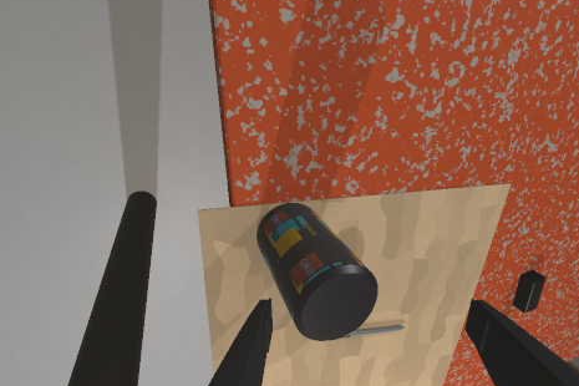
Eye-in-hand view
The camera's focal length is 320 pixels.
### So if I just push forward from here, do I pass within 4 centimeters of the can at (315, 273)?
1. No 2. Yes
2

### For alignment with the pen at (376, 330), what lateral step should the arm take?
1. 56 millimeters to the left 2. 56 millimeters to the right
2

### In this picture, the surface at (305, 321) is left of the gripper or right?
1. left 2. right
1

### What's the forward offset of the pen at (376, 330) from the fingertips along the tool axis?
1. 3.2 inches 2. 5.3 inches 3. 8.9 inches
3

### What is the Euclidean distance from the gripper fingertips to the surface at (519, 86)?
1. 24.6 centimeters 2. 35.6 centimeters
2

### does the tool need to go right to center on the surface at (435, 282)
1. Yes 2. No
1

